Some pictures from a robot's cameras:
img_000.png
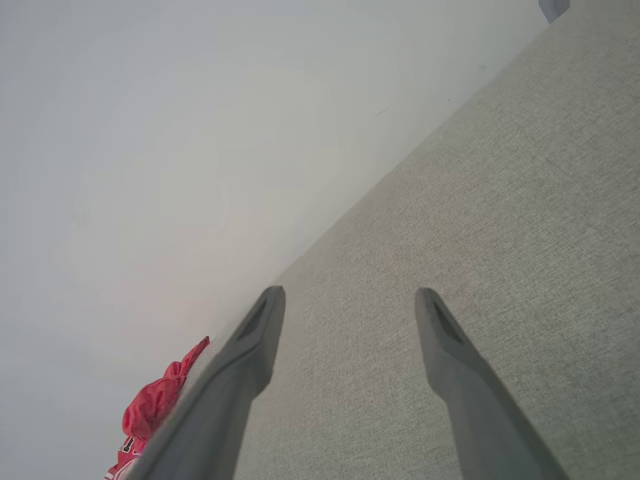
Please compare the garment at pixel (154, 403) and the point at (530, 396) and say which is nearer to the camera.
Closer: the point at (530, 396)

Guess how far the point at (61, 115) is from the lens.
54.5 cm.

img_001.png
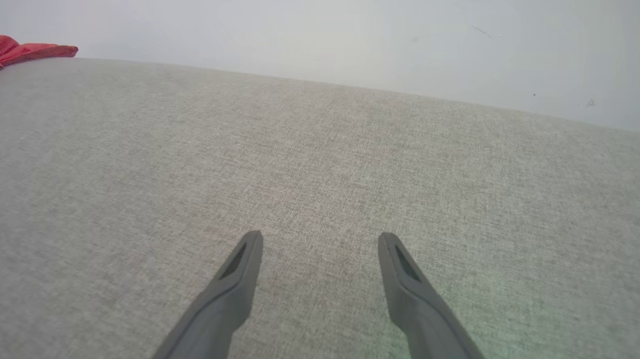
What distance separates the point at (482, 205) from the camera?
That's 14.0 cm.

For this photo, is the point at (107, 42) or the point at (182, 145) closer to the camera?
Going with the point at (182, 145).

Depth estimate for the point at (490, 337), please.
Depth: 9.6 cm.

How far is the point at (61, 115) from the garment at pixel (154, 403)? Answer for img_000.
About 48.3 cm apart.

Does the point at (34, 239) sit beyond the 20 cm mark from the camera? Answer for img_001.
no

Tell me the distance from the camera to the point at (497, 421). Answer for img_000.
6.0 cm.

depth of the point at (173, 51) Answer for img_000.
Its depth is about 48.8 cm.

